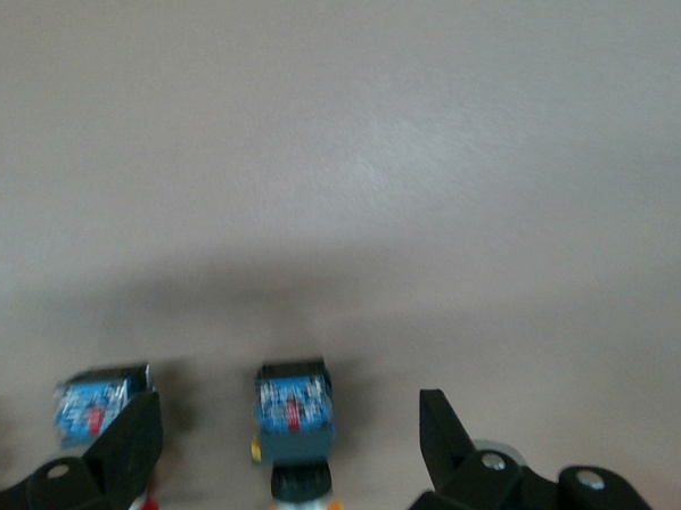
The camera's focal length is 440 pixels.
Expressed in the hand's own frame, the displacement to the yellow button near (256, 449) is 2 cm to the left, 5 cm down and 4 cm forward.
